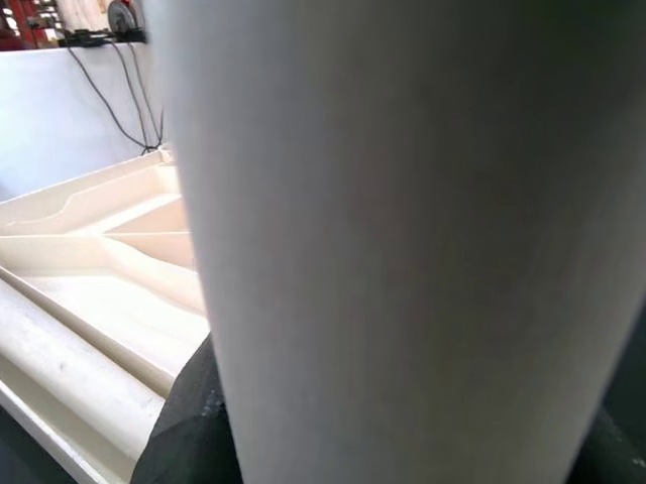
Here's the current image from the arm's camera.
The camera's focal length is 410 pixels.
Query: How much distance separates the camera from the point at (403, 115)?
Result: 4.3 cm
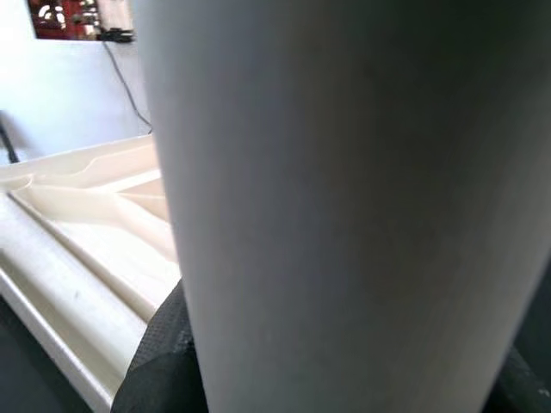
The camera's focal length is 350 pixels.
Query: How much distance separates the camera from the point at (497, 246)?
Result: 4.8 cm
